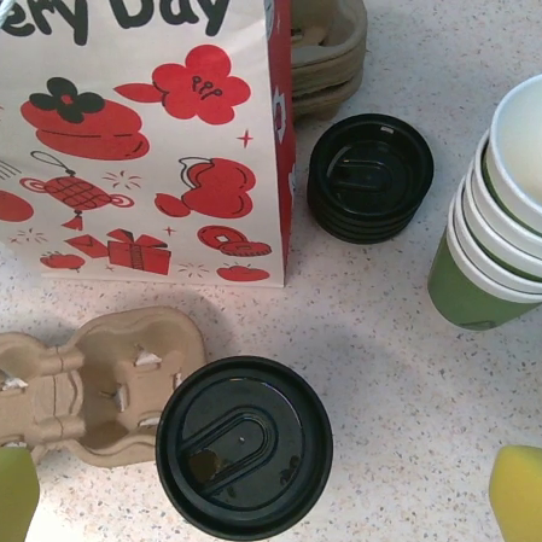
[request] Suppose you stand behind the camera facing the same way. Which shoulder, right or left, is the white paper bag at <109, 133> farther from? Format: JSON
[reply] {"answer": "right"}
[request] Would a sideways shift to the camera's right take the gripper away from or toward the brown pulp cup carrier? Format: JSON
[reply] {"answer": "away from"}
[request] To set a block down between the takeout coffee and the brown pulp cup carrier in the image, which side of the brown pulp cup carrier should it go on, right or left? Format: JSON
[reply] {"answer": "right"}
